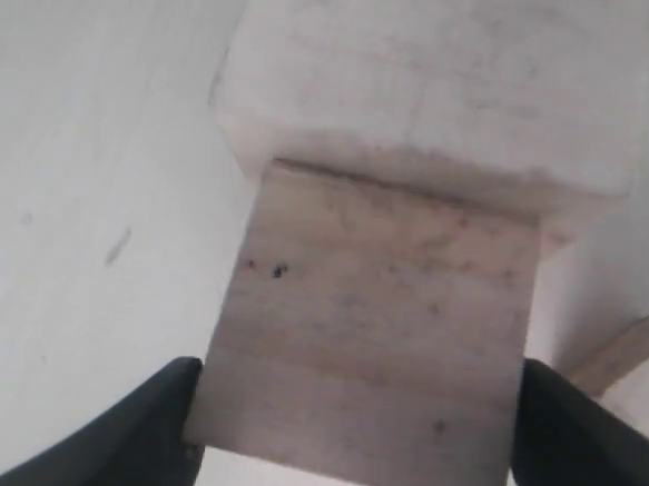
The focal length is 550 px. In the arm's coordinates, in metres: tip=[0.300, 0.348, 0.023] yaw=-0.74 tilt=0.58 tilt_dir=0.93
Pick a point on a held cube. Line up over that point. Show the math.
Held cube: at (379, 323)
Going straight down, the gripper lands at: (352, 389)
Gap right in the image ≈ 0.006 m
Gap up in the image ≈ 0.012 m
Image right, in the arm's axes = (cos(yaw), sin(yaw)) = (cos(-0.74), sin(-0.74)) = (0.738, -0.674)
Image up, in the arm's axes = (-sin(yaw), cos(yaw)) = (0.674, 0.738)
Move = gap right × image right + gap up × image up = 0.006 × (0.738, -0.674) + 0.012 × (0.674, 0.738) = (0.013, 0.005) m
Target = tip + move = (0.300, 0.348) + (0.013, 0.005) = (0.313, 0.353) m
Length of the move = √(0.013² + 0.005²) = 0.014 m
Lined up to begin with (within 0.02 m)? 0.014 < 0.02, so yes
